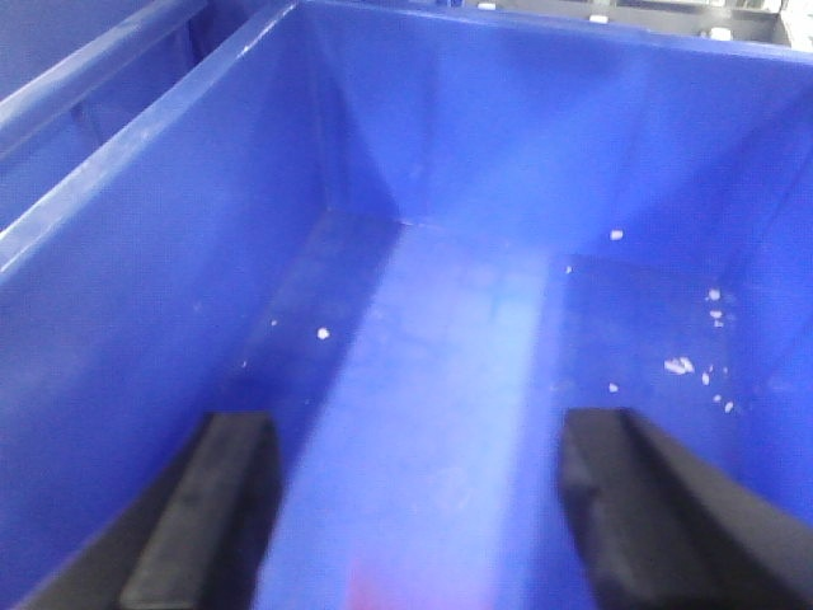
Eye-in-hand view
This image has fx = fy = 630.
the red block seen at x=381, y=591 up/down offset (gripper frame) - down by 17.8 cm
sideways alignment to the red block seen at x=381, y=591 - left by 1.1 cm
